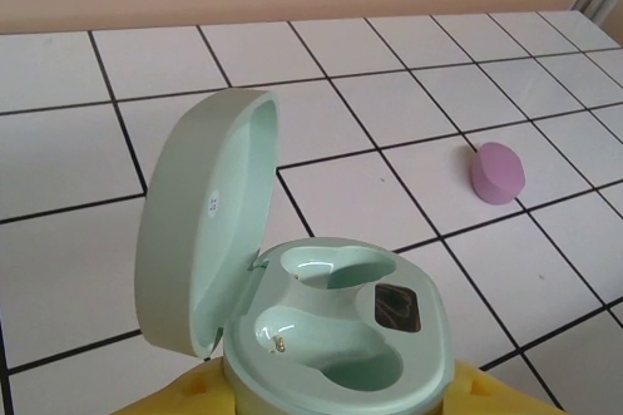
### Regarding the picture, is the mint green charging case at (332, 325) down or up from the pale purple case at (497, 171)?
Down.

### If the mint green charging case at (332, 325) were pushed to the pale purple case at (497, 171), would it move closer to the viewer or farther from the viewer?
Farther.

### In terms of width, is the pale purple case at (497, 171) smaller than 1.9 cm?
No.

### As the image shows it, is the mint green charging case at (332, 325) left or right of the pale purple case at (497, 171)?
Left.

